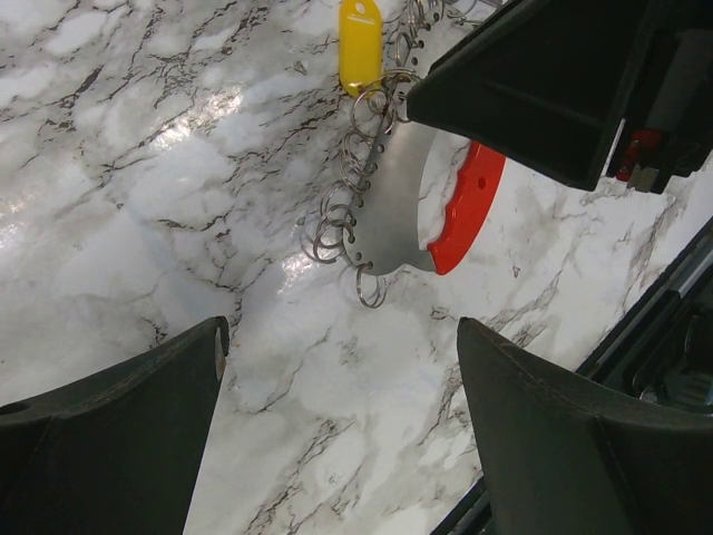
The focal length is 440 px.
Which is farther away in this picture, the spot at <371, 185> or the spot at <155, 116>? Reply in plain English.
the spot at <371, 185>
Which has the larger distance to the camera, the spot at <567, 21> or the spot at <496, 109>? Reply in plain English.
The spot at <496, 109>, it's more distant.
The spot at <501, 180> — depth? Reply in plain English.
The camera is 273 millimeters from the spot at <501, 180>.
